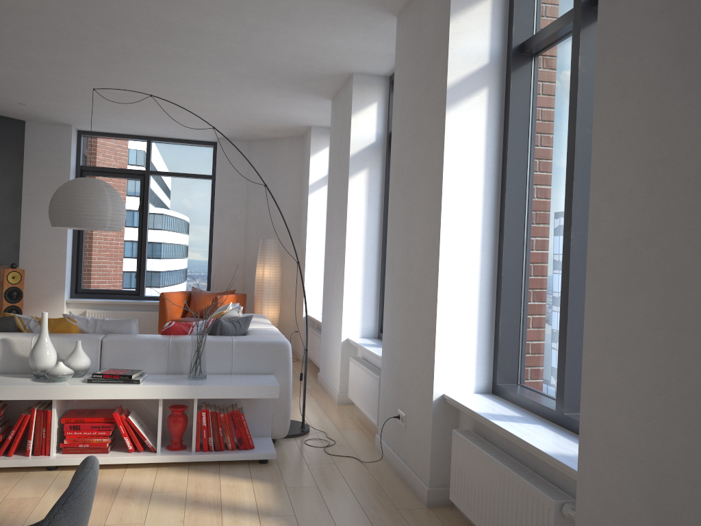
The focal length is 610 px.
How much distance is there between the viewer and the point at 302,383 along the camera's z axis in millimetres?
6358

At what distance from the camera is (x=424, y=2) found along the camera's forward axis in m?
3.66

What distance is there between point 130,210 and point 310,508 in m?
6.87

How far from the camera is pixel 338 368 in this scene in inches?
219

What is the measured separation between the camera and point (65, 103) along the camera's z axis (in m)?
7.14

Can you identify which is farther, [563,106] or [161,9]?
[161,9]

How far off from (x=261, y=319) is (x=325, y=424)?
124 centimetres

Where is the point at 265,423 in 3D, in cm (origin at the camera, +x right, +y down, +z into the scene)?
(-57, 109, 411)

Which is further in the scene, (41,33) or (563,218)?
(41,33)

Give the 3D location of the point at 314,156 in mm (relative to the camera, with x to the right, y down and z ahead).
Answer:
(-458, -1356, 7736)

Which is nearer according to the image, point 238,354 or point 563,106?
point 563,106

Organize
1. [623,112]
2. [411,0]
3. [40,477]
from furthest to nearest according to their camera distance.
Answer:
[411,0] > [40,477] > [623,112]

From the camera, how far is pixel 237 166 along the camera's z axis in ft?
29.0

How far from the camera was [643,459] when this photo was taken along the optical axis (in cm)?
168

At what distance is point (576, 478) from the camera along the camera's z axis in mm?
2096

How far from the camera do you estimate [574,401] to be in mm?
2670

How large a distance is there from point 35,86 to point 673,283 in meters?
6.68

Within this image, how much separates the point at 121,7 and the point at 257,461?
3.25m

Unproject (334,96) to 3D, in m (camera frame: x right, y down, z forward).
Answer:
(-0.17, -1.73, 6.30)

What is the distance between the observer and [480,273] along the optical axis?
3.30 meters

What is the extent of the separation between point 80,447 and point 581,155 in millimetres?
3185

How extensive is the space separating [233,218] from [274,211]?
0.68 metres

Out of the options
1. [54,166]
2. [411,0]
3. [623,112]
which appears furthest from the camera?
[54,166]
